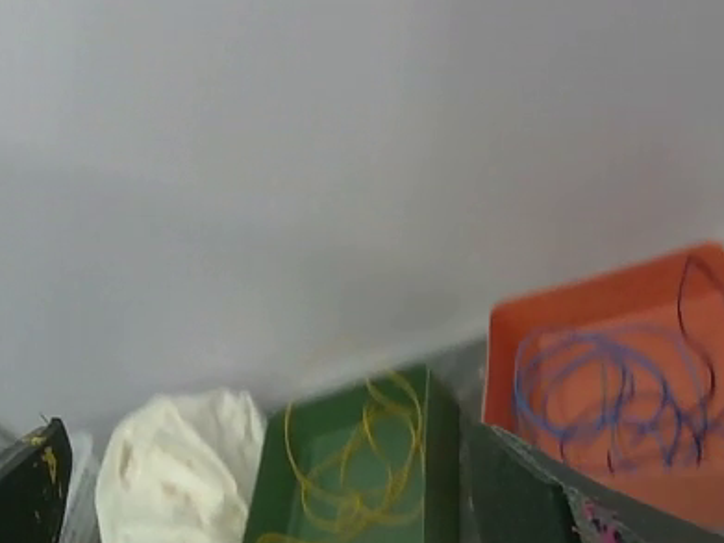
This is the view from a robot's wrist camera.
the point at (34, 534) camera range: 11.7 cm
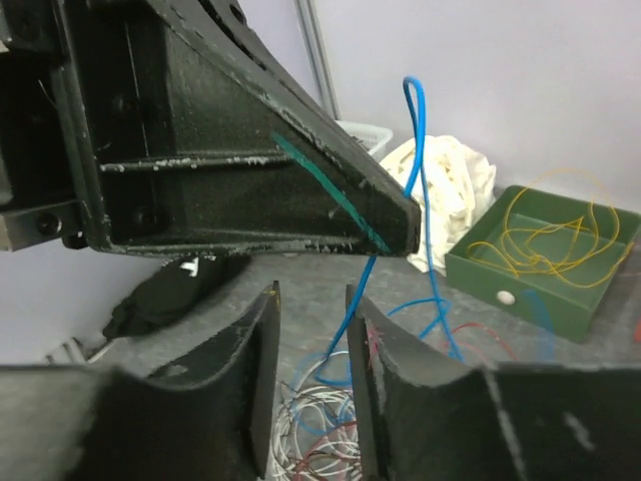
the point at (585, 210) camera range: 56.9 cm
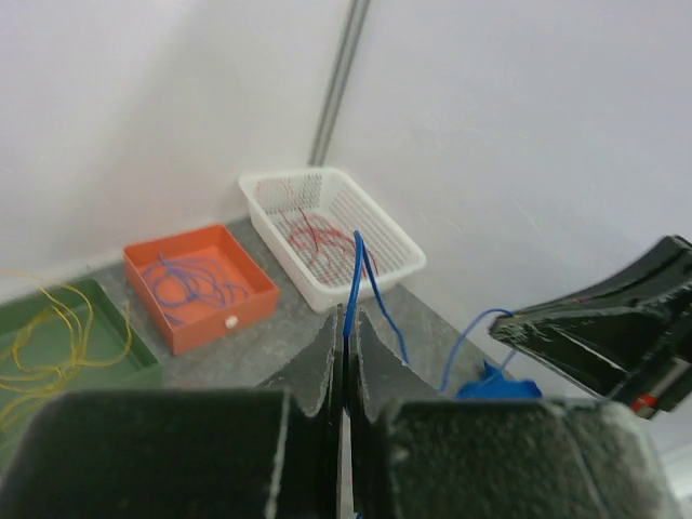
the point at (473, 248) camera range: 82.9 cm
